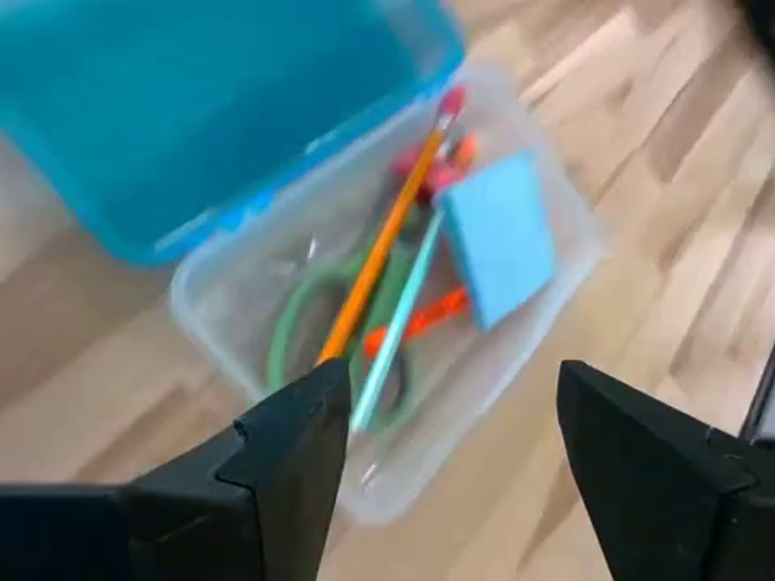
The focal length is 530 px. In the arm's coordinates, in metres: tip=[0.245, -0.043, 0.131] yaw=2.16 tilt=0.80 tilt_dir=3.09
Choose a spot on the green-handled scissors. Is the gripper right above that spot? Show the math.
Green-handled scissors: pixel (320, 317)
Going straight down, the gripper lands at: (267, 413)
Error right in the picture ≈ 0.023 m
Error up in the picture ≈ 0.046 m
Picture right, in the arm's axes = (cos(yaw), sin(yaw)) = (cos(2.16), sin(2.16)) = (-0.556, 0.831)
Picture up, in the arm's axes = (-sin(yaw), cos(yaw)) = (-0.831, -0.556)
Move = error right · picture right + error up · picture up = 0.023 · (-0.556, 0.831) + 0.046 · (-0.831, -0.556) = (-0.051, -0.006) m
Goal = tip + move = (0.245, -0.043) + (-0.051, -0.006) = (0.194, -0.049) m
Length of the move = √((-0.051)² + (-0.006)²) = 0.051 m
Lined up (within 0.02 m)? 0.051 ≥ 0.02, so no
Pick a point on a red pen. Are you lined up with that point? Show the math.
Red pen: pixel (436, 304)
Going straight down, the gripper lands at: (267, 413)
Error right in the picture ≈ 0.087 m
Error up in the picture ≈ 0.061 m
Picture right, in the arm's axes = (cos(yaw), sin(yaw)) = (cos(2.16), sin(2.16)) = (-0.556, 0.831)
Picture up, in the arm's axes = (-sin(yaw), cos(yaw)) = (-0.831, -0.556)
Move = error right · picture right + error up · picture up = 0.087 · (-0.556, 0.831) + 0.061 · (-0.831, -0.556) = (-0.099, 0.038) m
Goal = tip + move = (0.245, -0.043) + (-0.099, 0.038) = (0.146, -0.005) m
Length of the move = √((-0.099)² + 0.038²) = 0.106 m
Lined up (within 0.02 m)? 0.106 ≥ 0.02, so no
